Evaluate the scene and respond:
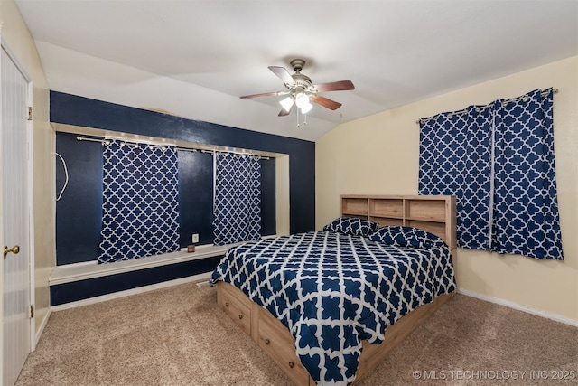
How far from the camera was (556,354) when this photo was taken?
1.86 m

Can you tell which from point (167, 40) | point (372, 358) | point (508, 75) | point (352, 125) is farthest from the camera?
point (352, 125)

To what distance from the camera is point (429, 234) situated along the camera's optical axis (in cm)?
277

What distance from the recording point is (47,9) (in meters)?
1.69

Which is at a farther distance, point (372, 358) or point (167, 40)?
point (167, 40)

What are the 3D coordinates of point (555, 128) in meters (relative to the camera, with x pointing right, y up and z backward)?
(2.57, 0.62, -2.36)

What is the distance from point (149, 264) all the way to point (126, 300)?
44 cm

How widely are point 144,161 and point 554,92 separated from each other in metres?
4.58

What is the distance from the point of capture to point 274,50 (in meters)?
2.14

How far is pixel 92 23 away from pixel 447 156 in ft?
12.2

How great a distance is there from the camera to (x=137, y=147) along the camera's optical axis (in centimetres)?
318

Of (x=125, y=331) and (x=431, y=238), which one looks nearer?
(x=125, y=331)

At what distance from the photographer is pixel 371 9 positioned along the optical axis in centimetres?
167

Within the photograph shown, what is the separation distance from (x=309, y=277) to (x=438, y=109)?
9.21 feet

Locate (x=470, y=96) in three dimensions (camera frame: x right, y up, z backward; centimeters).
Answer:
(213, 114, -288)

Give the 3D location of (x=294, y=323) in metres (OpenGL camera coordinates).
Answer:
(0.04, -0.84, -1.57)

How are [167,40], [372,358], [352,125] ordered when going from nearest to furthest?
[372,358], [167,40], [352,125]

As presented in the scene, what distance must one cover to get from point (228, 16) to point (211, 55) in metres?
0.58

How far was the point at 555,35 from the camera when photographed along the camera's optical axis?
6.44 feet

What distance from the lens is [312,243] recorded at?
279 centimetres

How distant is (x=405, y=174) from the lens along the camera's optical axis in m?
3.42

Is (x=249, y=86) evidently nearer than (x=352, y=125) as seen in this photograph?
Yes

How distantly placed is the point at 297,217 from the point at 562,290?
10.9 ft
